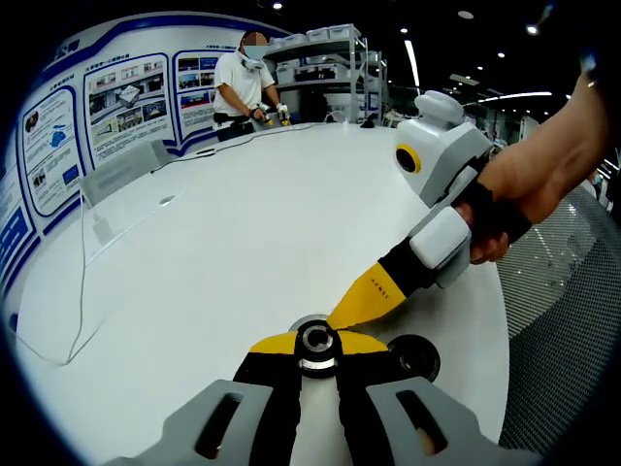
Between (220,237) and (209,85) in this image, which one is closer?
(220,237)

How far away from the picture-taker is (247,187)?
0.378m

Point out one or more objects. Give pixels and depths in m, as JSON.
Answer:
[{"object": "shiny hub", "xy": [317, 340], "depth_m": 0.121}]

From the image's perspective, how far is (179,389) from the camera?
0.095m

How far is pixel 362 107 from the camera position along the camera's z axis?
2.750 metres

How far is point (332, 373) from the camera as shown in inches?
4.39

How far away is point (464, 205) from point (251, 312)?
175 millimetres

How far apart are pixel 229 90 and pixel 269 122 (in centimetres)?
40.5

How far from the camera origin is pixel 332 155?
0.553 m

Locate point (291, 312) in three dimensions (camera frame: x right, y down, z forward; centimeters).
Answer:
(-2.0, 6.0, 15.9)

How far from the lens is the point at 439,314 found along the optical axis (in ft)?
0.480

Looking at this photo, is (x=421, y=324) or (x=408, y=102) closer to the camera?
(x=421, y=324)

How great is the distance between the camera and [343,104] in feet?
7.820

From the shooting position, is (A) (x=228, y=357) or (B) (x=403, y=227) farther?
(B) (x=403, y=227)

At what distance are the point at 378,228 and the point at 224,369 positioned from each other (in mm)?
226

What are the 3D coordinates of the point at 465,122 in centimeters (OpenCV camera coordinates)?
(11.7, -9.1, 11.0)

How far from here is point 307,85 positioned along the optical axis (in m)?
2.095

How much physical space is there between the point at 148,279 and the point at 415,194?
0.430 m
